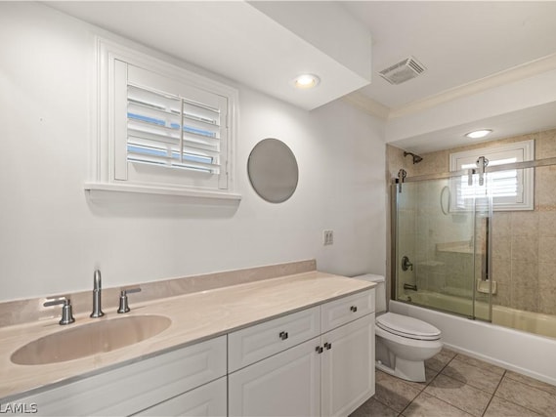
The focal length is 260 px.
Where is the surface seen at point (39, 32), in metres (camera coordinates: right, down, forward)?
(-1.02, -0.76, 1.13)

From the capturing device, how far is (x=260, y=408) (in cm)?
115

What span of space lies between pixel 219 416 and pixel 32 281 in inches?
37.0

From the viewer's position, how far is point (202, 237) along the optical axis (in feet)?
5.13

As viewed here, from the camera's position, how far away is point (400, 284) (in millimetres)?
2946

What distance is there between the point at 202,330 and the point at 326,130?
1.89 meters

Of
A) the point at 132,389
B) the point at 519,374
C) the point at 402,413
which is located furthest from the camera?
the point at 519,374

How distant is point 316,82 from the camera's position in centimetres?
169

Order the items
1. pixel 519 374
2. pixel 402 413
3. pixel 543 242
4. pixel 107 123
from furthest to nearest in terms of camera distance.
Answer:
pixel 543 242, pixel 519 374, pixel 402 413, pixel 107 123

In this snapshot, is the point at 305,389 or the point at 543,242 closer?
the point at 305,389

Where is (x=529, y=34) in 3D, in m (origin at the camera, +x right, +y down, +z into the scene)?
(1.63, -1.13, 1.67)

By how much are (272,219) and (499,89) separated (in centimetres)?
220

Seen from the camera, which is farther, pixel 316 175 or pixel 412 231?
pixel 412 231

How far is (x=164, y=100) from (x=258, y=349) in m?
1.34

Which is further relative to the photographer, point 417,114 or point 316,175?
point 417,114

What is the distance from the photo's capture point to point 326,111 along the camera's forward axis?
2.31m

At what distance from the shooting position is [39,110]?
3.66 ft

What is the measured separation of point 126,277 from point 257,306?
0.67m

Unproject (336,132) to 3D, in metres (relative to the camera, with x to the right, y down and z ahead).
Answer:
(0.54, -0.70, 2.40)

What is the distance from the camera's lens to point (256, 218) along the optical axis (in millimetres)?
1816

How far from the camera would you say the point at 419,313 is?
271cm

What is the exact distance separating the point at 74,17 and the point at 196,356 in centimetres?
157

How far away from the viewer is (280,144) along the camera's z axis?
197 centimetres
